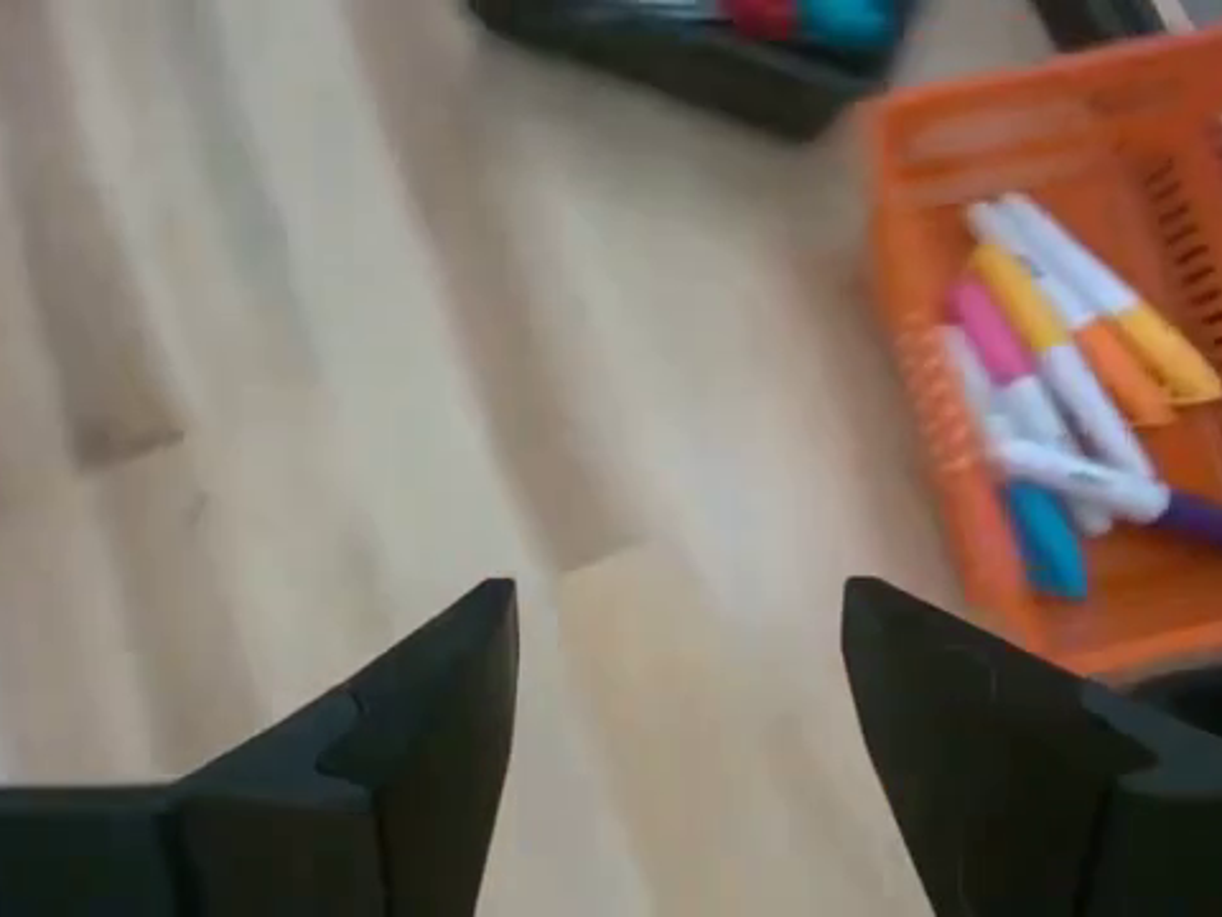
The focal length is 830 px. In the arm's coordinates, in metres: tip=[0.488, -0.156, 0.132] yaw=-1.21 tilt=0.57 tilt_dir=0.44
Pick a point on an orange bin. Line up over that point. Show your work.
Orange bin: pixel (1108, 360)
Where the gripper would land: (664, 624)
Offset right in the picture: about 0.131 m
Offset up in the picture: about 0.076 m
Picture right, in the arm's axes = (cos(yaw), sin(yaw)) = (cos(-1.21), sin(-1.21)) = (0.353, -0.936)
Picture up, in the arm's axes = (-sin(yaw), cos(yaw)) = (0.936, 0.353)
Move = offset right * picture right + offset up * picture up = 0.131 * (0.353, -0.936) + 0.076 * (0.936, 0.353) = (0.117, -0.096) m
Goal = tip + move = (0.488, -0.156) + (0.117, -0.096) = (0.605, -0.252) m
Length of the move = sqrt(0.117^2 + (-0.096)^2) = 0.151 m
Lined up to begin with (within 0.02 m)? 0.151 >= 0.02, so no
